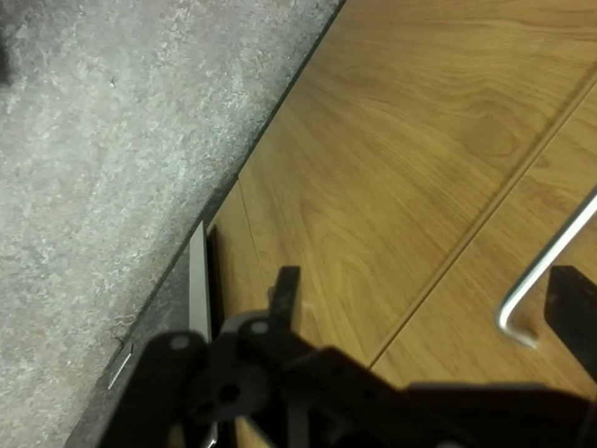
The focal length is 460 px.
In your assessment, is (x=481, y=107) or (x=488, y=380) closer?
(x=488, y=380)

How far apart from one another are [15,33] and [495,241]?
32.01 inches

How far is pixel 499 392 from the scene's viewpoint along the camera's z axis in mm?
92

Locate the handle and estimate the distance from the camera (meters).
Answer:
[566,239], 0.187 meters

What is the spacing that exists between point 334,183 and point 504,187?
21.9cm

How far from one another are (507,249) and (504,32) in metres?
0.192

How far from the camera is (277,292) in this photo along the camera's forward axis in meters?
0.136

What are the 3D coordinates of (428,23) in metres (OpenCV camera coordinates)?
(0.132, -0.203, 0.455)

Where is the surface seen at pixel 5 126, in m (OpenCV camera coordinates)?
(-0.492, -0.165, 0.811)

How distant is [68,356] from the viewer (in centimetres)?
101.9

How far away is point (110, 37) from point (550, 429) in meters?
0.862

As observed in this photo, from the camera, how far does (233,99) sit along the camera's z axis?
86.5 centimetres

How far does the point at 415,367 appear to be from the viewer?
266 millimetres

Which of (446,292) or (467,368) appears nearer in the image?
(467,368)

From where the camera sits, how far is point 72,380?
1.046m

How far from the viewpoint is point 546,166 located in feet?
0.813

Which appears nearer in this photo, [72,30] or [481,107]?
[481,107]

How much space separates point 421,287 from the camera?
0.965 ft
